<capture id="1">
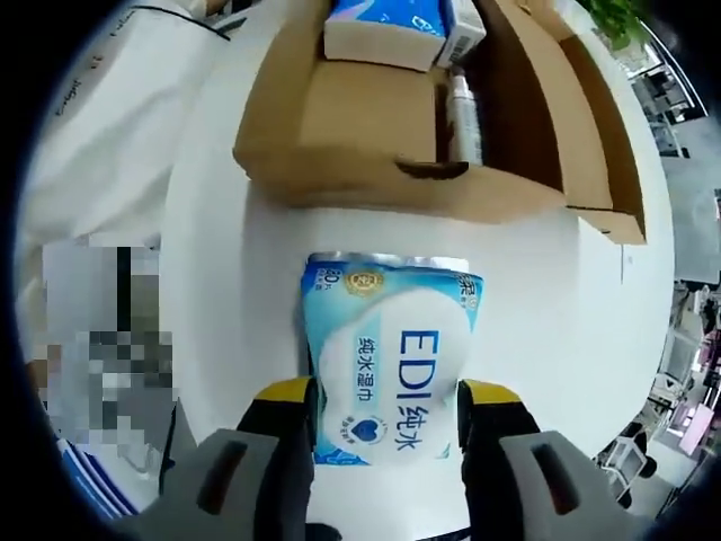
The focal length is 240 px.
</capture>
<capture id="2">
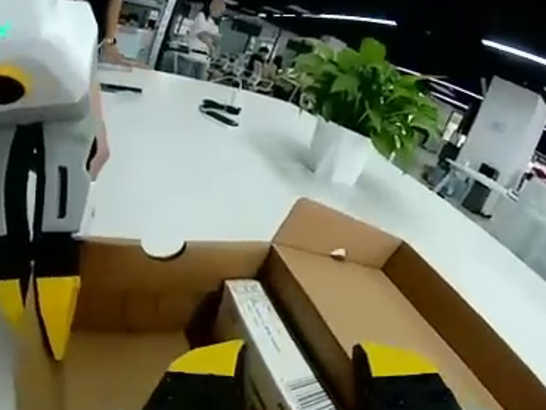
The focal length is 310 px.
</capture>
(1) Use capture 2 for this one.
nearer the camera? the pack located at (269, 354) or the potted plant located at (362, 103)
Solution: When the pack located at (269, 354) and the potted plant located at (362, 103) are compared by distance to the camera, the closer is the pack.
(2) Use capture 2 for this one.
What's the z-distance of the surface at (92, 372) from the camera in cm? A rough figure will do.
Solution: From the lens, the surface at (92, 372) is about 16 cm away.
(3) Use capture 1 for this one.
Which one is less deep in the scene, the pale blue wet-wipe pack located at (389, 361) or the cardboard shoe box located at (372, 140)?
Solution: Depth-wise, of the pale blue wet-wipe pack located at (389, 361) and the cardboard shoe box located at (372, 140), the nearer is the pale blue wet-wipe pack.
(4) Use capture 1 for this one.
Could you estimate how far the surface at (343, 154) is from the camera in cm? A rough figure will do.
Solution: The surface at (343, 154) is at a depth of 8 cm.
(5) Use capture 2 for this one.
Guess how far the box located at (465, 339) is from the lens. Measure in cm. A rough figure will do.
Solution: The image puts the box located at (465, 339) at a depth of 22 cm.
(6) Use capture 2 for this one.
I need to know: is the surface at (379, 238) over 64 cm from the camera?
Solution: No.
